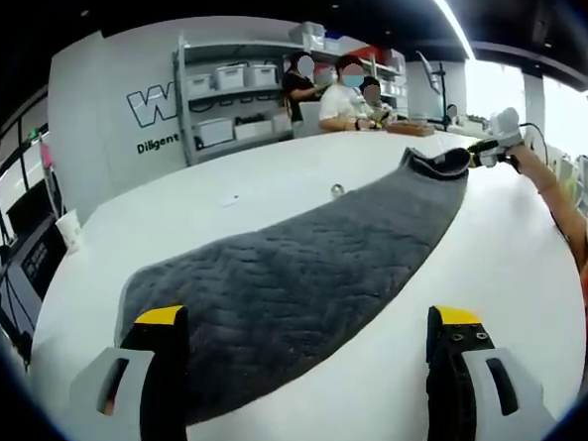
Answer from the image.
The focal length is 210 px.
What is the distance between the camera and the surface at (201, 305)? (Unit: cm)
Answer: 15.4
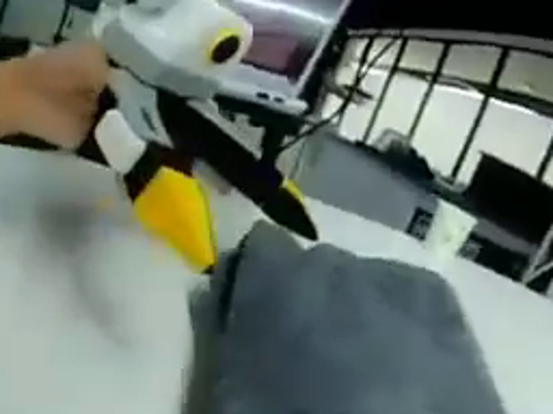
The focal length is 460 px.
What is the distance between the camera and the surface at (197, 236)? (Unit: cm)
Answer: 18.8
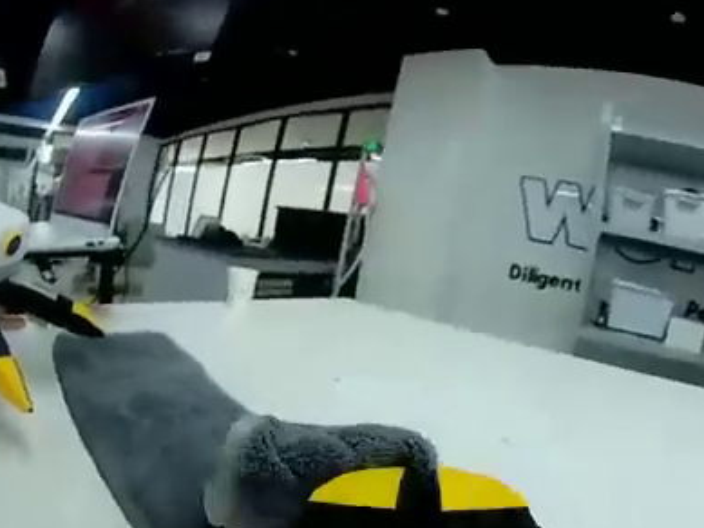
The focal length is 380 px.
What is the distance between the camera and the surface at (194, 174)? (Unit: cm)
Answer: 555.6
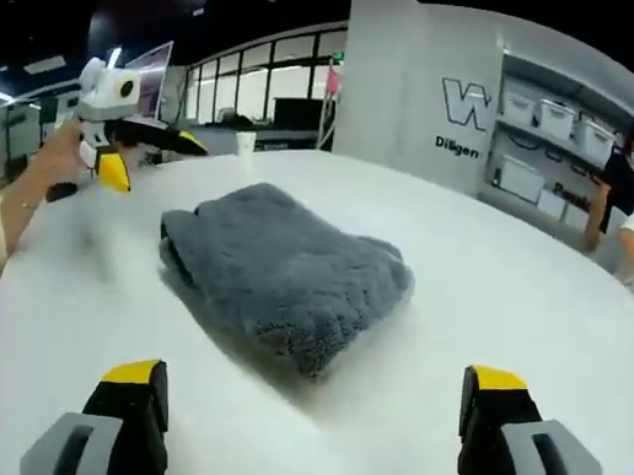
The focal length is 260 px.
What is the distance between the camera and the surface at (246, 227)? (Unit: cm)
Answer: 25.7
